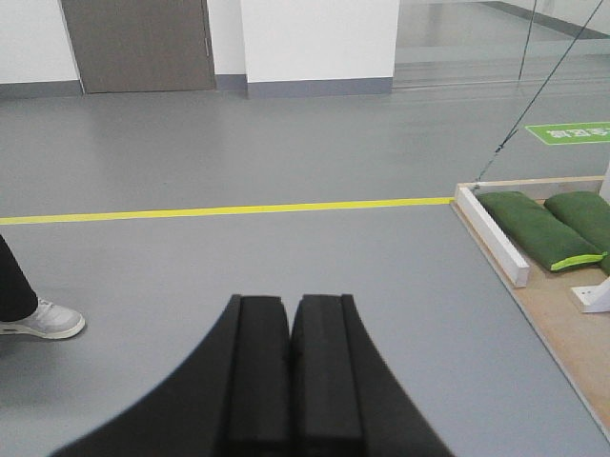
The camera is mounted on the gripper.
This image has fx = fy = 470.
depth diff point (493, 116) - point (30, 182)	48 cm
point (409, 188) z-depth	201 cm
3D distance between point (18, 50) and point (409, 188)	274 cm
